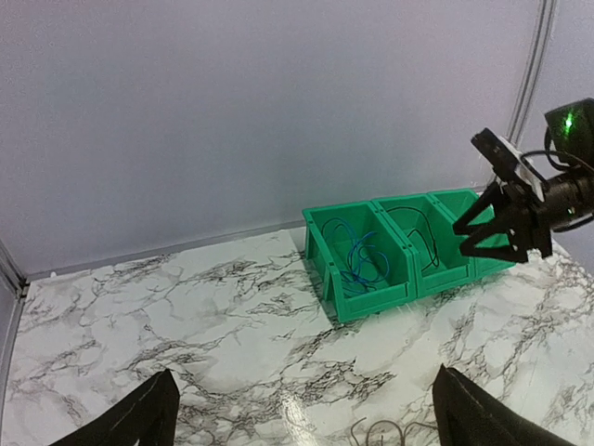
**Question:** If I'm looking through this camera, how far away is the point at 184,263? Round it.
**Answer:** 50 cm.

**Question:** Relative to the camera, is the point at 269,263 nearer than the point at 512,359? (Y/N)
**Answer:** N.

**Question:** The point at 512,359 is how far from the point at 269,263? Round it.
**Answer:** 41 cm.

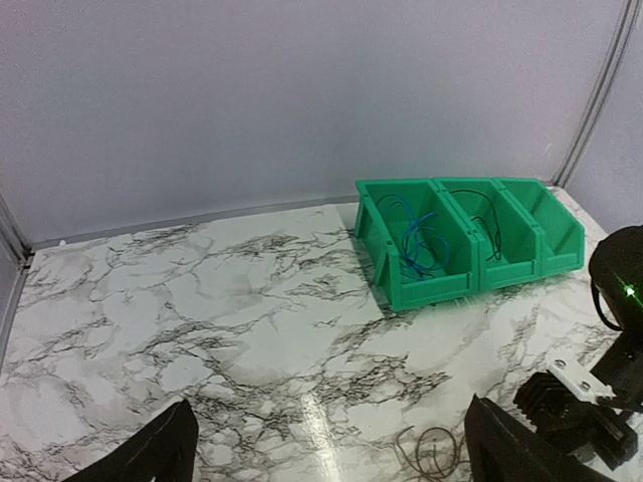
**Question:** If I'm looking through this camera, how far away is the point at 146,380? Round it.
**Answer:** 31 cm.

**Question:** Relative to the camera, is the point at 278,144 nearer than the point at 376,458? (Y/N)
**Answer:** N.

**Question:** The point at 376,458 is how far from the point at 541,171? Round it.
**Answer:** 74 cm.

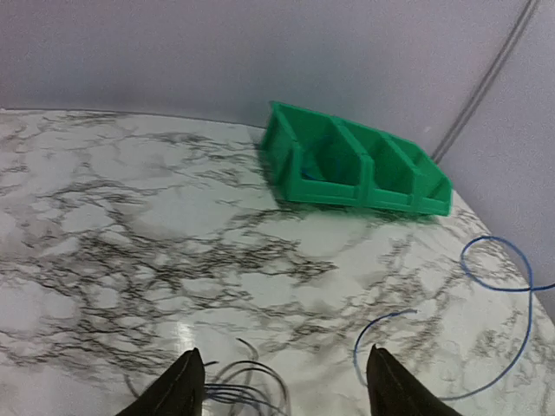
**Question:** If I'm looking through this camera, how far away is the point at 418,55? Round it.
**Answer:** 55 cm.

**Question:** Relative to the camera, is the point at 55,240 nearer than the point at 374,51? (Y/N)
**Answer:** Y.

**Question:** The point at 101,253 is how far from the point at 146,17? Round it.
**Answer:** 36 cm.

